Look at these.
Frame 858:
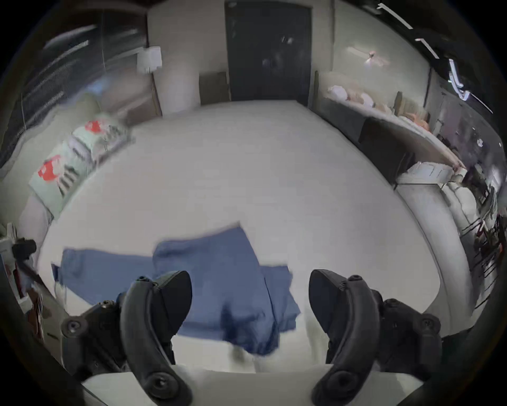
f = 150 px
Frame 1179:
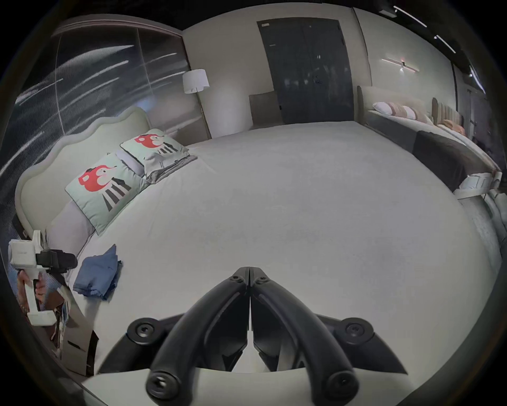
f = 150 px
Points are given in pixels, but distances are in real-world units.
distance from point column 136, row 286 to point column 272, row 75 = 292 cm
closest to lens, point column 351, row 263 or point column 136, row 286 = point column 351, row 263
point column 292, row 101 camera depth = 215 cm
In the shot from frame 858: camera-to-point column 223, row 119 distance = 74 cm
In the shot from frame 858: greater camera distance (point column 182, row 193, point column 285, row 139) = point column 285, row 139
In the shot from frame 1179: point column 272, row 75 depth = 190 cm
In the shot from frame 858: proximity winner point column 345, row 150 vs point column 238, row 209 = point column 238, row 209
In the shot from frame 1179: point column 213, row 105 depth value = 229 cm
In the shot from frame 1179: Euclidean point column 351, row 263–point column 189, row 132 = 246 cm
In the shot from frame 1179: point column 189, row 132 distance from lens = 202 cm
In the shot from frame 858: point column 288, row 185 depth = 36 cm
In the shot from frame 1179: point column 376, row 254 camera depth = 20 cm
